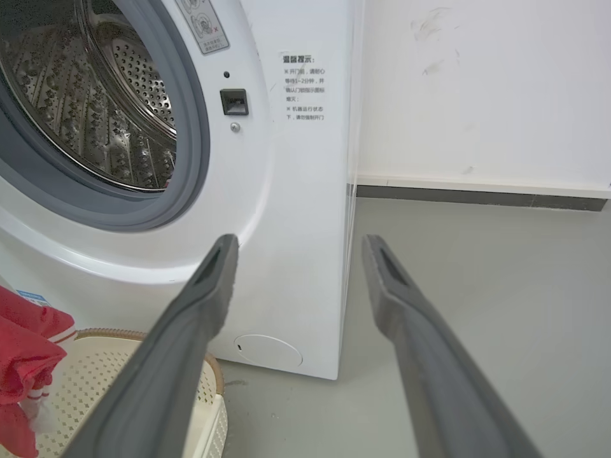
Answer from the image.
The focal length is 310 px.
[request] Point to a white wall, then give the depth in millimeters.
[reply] 494,96, 737 millimeters
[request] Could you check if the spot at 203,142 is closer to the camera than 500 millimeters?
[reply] Yes.
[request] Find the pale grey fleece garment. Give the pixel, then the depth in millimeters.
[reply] Can't see any pale grey fleece garment.
